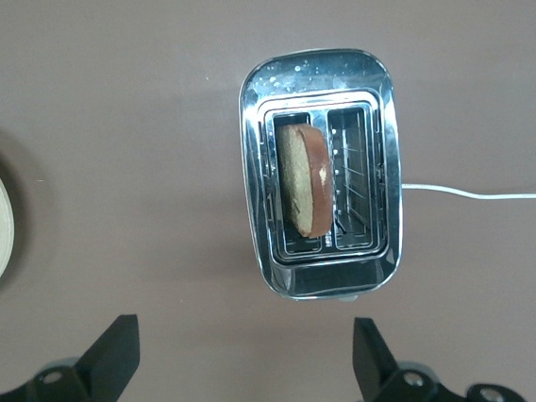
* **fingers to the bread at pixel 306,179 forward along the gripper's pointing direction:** 6.4 inches
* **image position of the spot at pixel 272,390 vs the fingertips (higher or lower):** lower
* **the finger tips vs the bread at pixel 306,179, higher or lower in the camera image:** lower
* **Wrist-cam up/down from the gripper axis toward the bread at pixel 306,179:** up
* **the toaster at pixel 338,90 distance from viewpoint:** 13.6 inches
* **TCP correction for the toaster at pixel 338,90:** right: 2.9 inches, up: 5.3 inches
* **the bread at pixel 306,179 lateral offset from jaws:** right: 1.6 inches
